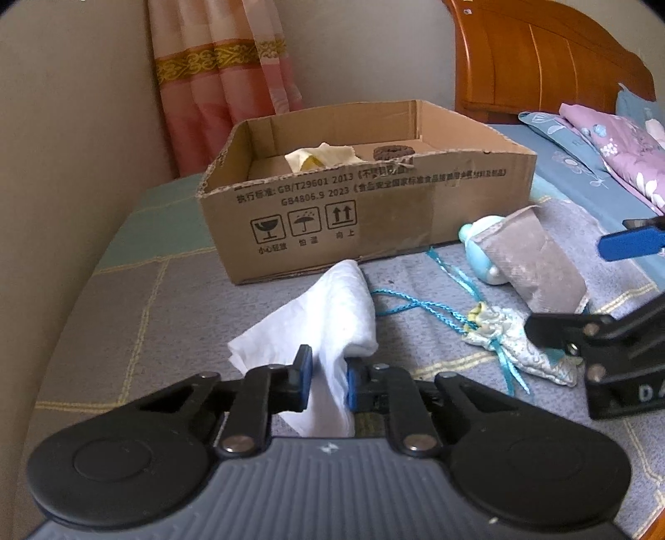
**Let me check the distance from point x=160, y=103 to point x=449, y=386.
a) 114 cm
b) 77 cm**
b

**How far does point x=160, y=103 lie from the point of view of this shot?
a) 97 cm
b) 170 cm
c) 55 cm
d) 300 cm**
c

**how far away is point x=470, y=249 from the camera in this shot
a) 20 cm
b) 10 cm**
a

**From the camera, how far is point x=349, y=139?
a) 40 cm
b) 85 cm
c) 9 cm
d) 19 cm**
a

